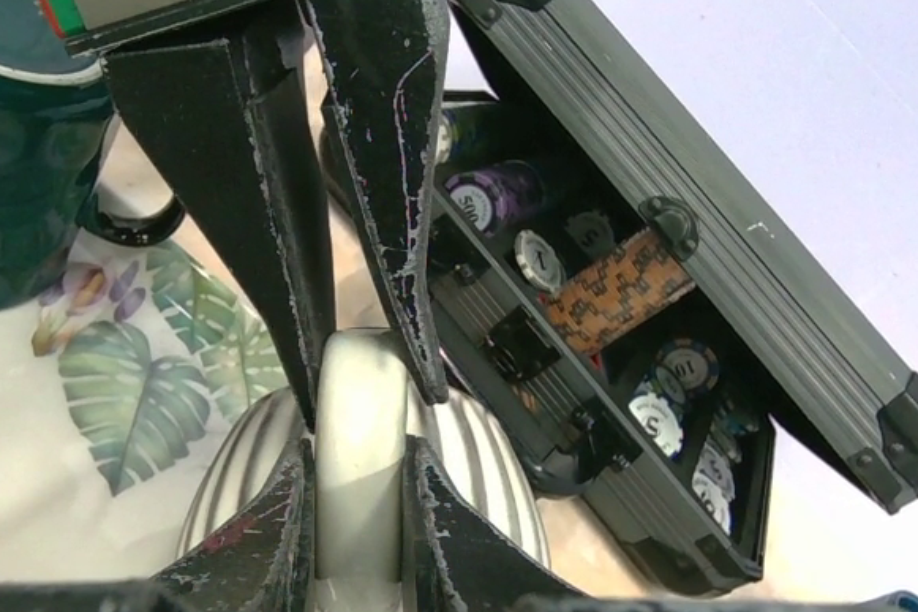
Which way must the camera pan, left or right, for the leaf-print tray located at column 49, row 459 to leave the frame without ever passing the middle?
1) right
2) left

1) right

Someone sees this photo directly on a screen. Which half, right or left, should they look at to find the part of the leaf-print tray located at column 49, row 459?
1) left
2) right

1) left

